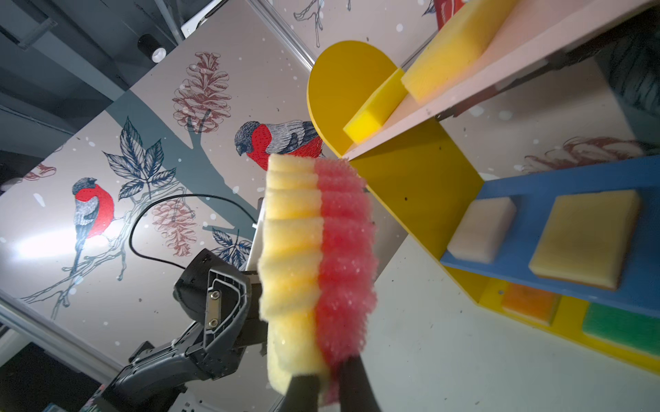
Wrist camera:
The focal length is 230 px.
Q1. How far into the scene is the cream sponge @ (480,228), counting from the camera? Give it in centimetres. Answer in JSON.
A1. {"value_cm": 38.6}

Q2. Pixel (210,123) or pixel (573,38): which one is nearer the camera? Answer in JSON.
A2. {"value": "pixel (573,38)"}

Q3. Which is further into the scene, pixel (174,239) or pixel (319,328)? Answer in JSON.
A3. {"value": "pixel (174,239)"}

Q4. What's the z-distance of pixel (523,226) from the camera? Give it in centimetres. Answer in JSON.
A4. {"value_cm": 35.9}

